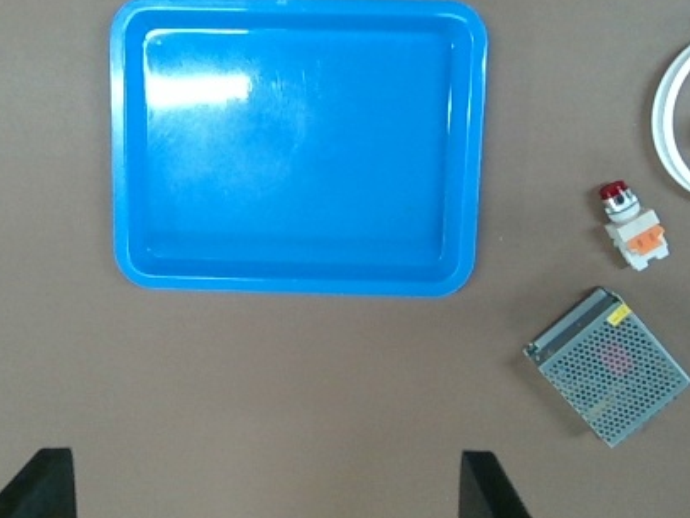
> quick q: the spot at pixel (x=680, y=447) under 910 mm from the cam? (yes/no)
yes
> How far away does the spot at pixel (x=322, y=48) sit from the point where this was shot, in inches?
23.4 in or so.
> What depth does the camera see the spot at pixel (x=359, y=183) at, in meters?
0.619 m or so.
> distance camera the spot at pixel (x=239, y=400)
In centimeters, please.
About 65.6 cm from the camera.
